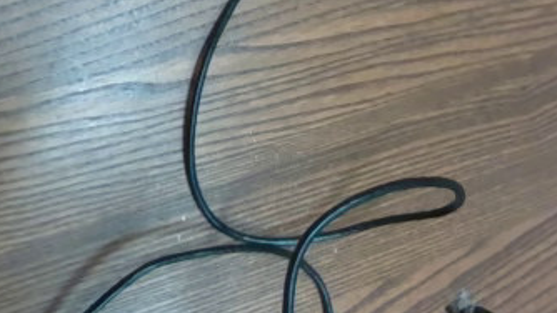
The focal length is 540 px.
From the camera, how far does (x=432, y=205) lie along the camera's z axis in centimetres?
37.0

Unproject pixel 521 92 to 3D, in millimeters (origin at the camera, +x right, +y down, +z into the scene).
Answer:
(163, -44, 397)

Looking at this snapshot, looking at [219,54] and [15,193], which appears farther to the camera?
[219,54]

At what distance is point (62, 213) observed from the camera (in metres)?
0.268

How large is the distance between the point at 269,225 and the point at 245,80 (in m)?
0.085

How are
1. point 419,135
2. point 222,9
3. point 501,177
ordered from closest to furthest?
point 222,9 < point 419,135 < point 501,177

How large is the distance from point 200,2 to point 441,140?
181 millimetres

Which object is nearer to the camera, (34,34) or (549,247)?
(34,34)

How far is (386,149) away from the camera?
13.85 inches

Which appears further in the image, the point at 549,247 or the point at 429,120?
the point at 549,247

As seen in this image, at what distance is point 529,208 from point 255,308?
211 mm

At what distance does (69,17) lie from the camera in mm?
263

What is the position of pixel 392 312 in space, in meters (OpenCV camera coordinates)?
(0.070, 0.098, 0.361)

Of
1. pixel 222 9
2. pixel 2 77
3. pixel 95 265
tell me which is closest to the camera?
pixel 2 77

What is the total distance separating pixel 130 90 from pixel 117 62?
16 millimetres

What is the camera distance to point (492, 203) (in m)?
0.392

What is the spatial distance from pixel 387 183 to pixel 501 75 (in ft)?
0.372

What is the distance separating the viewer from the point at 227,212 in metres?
0.308

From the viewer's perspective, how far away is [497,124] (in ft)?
1.278

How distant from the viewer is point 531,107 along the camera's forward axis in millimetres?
402

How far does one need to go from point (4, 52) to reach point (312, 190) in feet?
0.620

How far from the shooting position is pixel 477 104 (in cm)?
38.1

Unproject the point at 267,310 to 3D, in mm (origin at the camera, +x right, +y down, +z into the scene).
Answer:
(-8, 90, 323)
